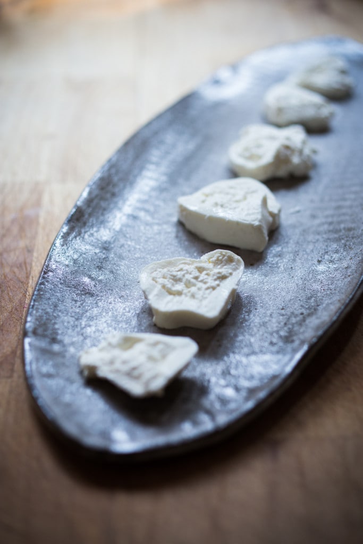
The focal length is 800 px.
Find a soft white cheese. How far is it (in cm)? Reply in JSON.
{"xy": [138, 361], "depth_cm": 33.1}
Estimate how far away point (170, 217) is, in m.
0.432
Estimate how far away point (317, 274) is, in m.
0.386
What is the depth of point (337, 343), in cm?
36.5
